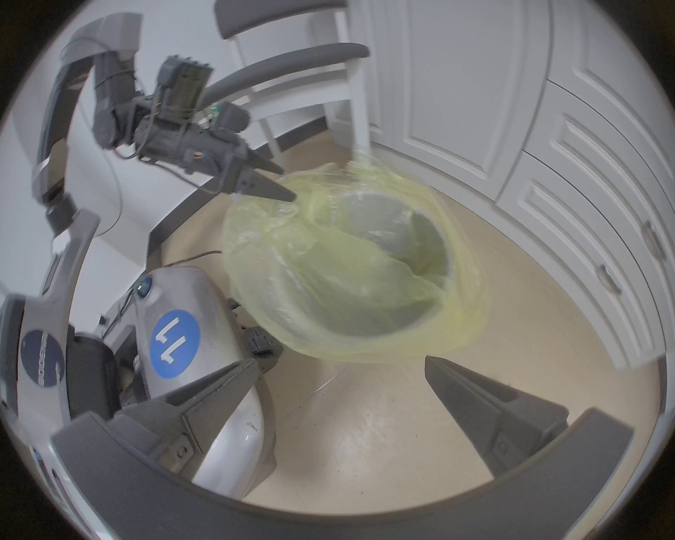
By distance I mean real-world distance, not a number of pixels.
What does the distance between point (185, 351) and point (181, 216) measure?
90.6 centimetres

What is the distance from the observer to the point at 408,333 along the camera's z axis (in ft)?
0.541

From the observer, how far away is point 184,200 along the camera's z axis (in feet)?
2.304

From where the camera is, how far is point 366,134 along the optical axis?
0.297 meters

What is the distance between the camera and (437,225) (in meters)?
0.212

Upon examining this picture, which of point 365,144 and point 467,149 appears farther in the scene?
point 467,149

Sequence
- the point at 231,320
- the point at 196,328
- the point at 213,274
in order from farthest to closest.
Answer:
the point at 213,274 > the point at 231,320 > the point at 196,328

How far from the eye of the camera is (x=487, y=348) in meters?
0.326

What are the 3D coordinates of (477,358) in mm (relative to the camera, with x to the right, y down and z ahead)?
(314, 198, 322)

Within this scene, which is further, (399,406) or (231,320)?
(399,406)

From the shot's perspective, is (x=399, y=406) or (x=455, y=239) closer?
(x=455, y=239)

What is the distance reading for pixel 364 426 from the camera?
0.986 ft

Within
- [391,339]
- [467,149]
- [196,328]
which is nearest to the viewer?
[391,339]

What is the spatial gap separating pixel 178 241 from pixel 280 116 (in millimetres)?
811

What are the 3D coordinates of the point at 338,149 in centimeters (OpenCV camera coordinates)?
(0.3, -59.8, 80.7)

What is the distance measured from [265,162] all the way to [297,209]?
11.4 centimetres

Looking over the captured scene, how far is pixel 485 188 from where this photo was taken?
409 millimetres

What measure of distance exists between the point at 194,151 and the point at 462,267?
1.083 feet

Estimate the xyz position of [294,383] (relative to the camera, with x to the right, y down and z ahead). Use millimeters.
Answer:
(-98, 255, 366)

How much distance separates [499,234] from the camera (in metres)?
0.454

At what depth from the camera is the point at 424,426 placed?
279mm

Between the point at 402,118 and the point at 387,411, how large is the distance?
31.53 inches

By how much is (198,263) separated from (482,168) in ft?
3.254
